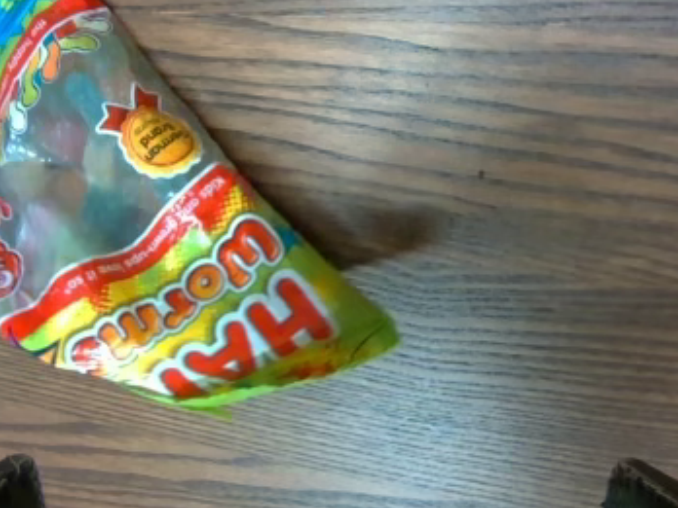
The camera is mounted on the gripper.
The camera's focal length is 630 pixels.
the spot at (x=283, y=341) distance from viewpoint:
196 millimeters
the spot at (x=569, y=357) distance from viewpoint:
205 millimeters
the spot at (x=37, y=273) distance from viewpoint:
214 millimeters
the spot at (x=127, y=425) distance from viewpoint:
261 millimeters
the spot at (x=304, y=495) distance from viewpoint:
249 millimeters
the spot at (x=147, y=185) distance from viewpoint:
200 millimeters
